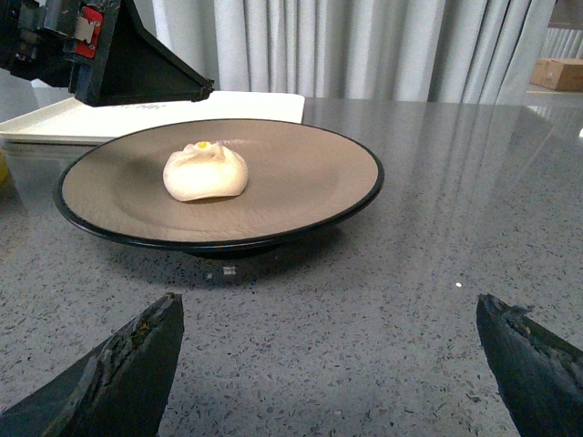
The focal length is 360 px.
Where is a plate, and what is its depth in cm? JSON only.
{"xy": [312, 177], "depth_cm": 29.3}
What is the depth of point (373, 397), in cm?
15.7
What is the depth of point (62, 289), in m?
0.214
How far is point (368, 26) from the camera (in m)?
0.623
